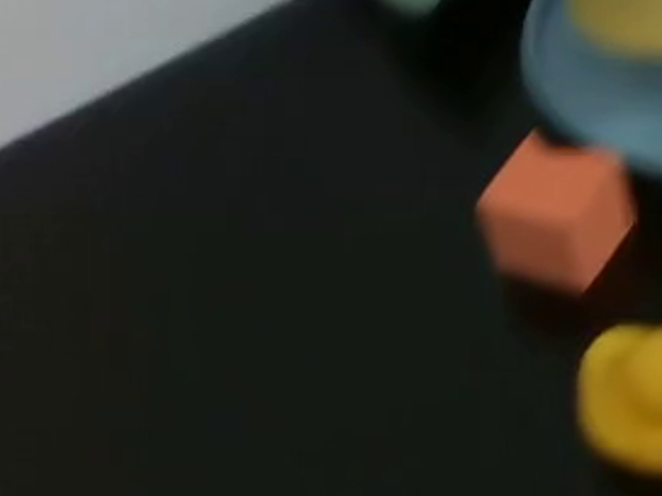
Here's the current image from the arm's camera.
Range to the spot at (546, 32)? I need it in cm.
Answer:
That's 65.6 centimeters.
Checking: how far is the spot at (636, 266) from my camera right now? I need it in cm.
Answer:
Roughly 54.7 centimeters.
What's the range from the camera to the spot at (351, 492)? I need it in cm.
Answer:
50.7 centimeters.
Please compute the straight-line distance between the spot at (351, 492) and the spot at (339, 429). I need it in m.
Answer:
approx 0.030 meters
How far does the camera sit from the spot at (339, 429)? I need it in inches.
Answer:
It's about 20.9 inches away.
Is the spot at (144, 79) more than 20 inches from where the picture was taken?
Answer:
yes
